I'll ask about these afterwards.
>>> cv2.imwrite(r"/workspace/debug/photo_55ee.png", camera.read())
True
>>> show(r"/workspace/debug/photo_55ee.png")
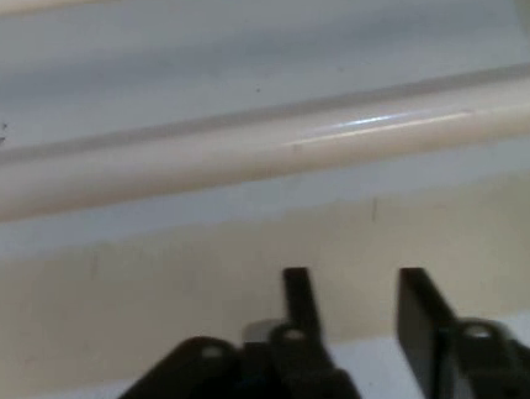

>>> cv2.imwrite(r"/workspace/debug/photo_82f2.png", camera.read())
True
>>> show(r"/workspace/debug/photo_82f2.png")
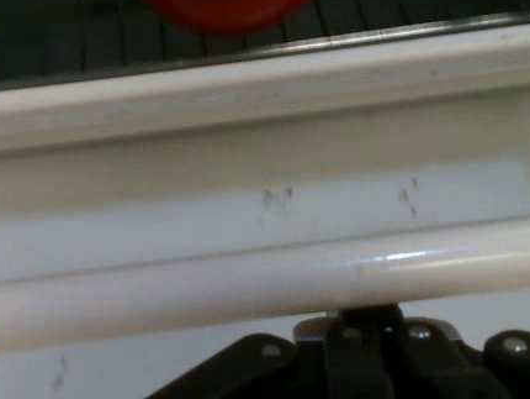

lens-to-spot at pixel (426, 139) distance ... 43.9 centimetres
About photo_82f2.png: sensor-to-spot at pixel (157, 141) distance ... 44.9 centimetres
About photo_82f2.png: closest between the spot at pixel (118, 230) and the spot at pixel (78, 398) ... the spot at pixel (78, 398)
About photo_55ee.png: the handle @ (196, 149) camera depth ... 18.2 centimetres
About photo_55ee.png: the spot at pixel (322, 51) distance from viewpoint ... 36.3 centimetres
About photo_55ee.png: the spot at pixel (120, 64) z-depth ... 36.4 centimetres
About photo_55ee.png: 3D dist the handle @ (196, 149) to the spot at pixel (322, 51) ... 19.6 centimetres
